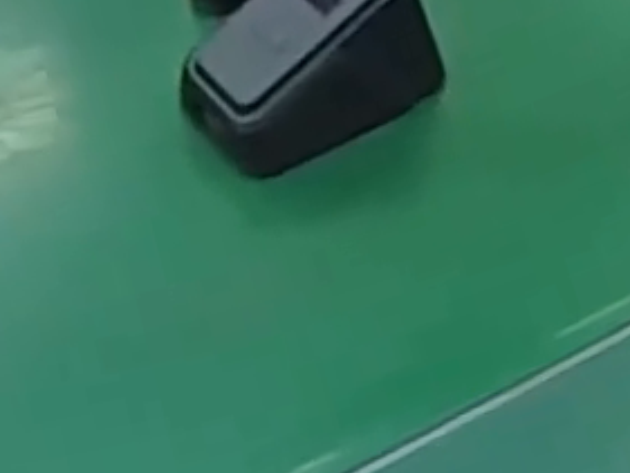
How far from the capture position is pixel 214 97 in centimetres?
35.2

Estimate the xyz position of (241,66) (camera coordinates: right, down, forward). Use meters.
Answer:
(-0.019, -0.045, 0.350)

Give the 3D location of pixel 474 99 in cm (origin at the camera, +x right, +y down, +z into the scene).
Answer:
(16.0, -13.8, 132.8)

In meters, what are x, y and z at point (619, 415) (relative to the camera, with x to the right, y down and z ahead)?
(0.081, 0.048, 0.347)

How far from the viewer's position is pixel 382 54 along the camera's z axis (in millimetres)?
353

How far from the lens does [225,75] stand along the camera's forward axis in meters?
0.351

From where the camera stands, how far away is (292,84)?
0.345 meters

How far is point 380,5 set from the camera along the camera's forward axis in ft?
1.142

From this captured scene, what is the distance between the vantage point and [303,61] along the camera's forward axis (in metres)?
0.345

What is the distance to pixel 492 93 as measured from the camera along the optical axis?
1.323 metres

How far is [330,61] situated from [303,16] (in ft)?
0.053

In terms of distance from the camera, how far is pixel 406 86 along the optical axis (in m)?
0.367

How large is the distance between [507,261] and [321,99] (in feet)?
2.670

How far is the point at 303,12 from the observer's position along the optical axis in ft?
1.157
